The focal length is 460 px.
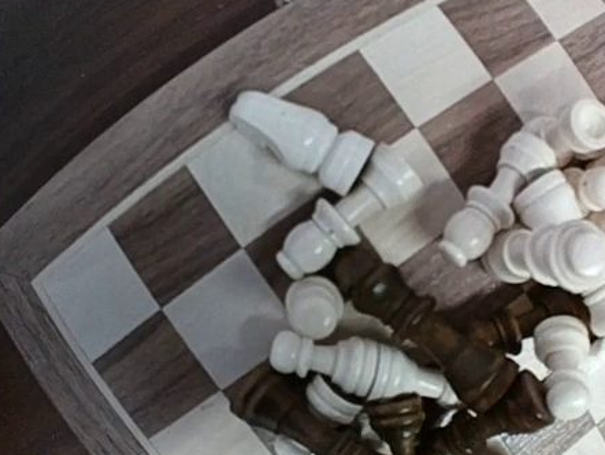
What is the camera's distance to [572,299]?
111mm

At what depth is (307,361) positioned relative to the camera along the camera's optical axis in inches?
4.63

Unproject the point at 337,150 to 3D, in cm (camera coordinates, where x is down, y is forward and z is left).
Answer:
(-2.0, 11.5, -0.9)

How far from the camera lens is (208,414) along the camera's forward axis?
13.0cm

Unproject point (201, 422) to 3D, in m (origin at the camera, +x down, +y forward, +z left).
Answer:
(0.058, 0.130, 0.032)

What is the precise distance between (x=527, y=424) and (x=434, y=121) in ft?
0.29

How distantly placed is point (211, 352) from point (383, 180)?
0.228 feet

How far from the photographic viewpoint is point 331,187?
0.12m

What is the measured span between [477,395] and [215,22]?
0.15 m

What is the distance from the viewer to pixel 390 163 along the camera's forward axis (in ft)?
0.38

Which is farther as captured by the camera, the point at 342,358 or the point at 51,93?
the point at 51,93

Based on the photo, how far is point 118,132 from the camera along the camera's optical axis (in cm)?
13.3

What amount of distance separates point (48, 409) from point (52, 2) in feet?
0.54

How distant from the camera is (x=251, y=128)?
119mm

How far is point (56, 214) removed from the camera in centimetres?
13.3

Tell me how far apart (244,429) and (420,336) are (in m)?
0.06

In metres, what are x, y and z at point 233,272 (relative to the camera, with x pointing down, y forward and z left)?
(0.013, 0.131, 0.020)

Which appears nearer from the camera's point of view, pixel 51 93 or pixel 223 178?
pixel 223 178

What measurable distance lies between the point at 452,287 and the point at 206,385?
0.08 metres

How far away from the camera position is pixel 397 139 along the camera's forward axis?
13.1cm

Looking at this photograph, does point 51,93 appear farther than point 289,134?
Yes
